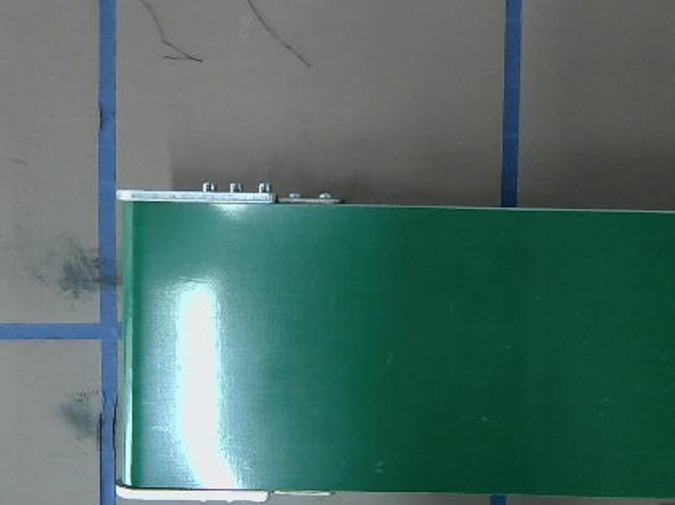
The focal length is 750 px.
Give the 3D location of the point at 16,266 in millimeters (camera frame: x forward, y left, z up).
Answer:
(461, 195, -8)

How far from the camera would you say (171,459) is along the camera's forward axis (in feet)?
1.281

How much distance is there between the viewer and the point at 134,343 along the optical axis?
38.9cm

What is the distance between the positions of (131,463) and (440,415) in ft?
0.533

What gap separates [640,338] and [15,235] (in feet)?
1.199

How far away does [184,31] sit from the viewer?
1.474ft

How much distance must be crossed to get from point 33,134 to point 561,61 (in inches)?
12.61

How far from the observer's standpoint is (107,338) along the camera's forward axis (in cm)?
46.1

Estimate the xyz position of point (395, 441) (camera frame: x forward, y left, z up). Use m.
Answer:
(0.388, -0.030, -0.099)

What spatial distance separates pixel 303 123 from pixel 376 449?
0.641ft

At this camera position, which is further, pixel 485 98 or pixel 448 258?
pixel 485 98

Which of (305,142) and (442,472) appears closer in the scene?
(442,472)

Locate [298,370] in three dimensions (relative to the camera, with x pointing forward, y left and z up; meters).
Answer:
(0.389, 0.020, -0.062)

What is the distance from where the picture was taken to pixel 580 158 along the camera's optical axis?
1.458ft

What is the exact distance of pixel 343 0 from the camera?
44.5cm

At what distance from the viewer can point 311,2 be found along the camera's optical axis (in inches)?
17.54

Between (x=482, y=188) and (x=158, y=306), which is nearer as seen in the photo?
(x=158, y=306)

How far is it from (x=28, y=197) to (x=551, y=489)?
13.62 inches

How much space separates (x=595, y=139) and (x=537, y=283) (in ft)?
0.381

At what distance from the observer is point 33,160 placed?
45.7 centimetres

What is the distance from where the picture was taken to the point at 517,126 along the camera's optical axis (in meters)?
0.445
